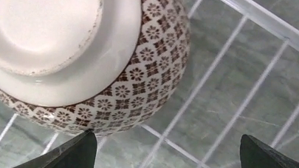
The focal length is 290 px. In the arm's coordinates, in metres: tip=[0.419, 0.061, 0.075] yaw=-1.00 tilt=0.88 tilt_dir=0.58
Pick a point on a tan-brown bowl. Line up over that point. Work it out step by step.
Tan-brown bowl: at (74, 31)
Spot straight below the gripper: (174, 133)
Error right in the image: about -0.035 m
Error up in the image: about 0.047 m
Image right, in the arm's axes = (cos(yaw), sin(yaw)) = (cos(-1.00), sin(-1.00)) = (0.540, -0.841)
Image up, in the arm's axes = (-sin(yaw), cos(yaw)) = (0.841, 0.540)
Move = error right * image right + error up * image up = -0.035 * (0.540, -0.841) + 0.047 * (0.841, 0.540) = (0.021, 0.055) m
Goal = tip + move = (0.419, 0.061) + (0.021, 0.055) = (0.440, 0.116) m
Distance to move = sqrt(0.021^2 + 0.055^2) = 0.059 m
Lined up to begin with (within 0.02 m)? 0.059 >= 0.02, so no
